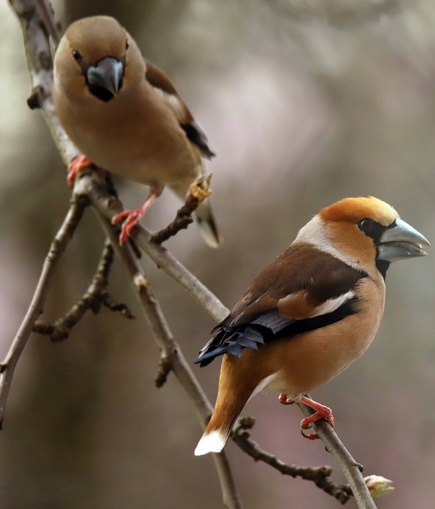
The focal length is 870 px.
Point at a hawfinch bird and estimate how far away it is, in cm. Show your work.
Position in the image: (309, 311)
Edges: (194, 453), (392, 209)
Span in pixels = √((392 - 194)² + (453 - 209)²) = 314 px
True span ≈ 15.2 cm
Depth = focal length · true span / span in pixels = 870 · 15.2 / 314 = 42.1 cm
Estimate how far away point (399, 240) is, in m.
0.403
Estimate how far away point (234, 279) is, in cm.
60.4
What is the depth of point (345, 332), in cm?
43.1
